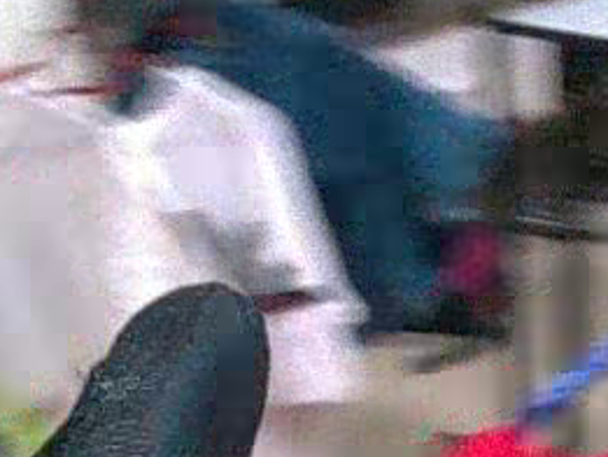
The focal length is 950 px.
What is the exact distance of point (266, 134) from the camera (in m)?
0.815

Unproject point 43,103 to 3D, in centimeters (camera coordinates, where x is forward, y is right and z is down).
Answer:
(77.3, -20.5, -9.8)

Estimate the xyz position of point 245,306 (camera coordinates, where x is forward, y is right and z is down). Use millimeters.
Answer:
(100, -6, 8)

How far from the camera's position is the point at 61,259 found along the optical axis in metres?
0.820

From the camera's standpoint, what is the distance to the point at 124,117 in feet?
2.761

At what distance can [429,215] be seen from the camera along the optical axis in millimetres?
856

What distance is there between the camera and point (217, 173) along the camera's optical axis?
32.67 inches

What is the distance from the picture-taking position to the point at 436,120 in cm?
84.8

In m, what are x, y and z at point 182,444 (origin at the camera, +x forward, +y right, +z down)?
(0.071, -0.009, 0.016)

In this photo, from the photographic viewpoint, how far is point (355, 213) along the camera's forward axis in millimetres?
927

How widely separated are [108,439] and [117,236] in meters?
0.717

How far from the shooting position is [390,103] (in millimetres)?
866

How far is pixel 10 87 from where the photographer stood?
786 mm
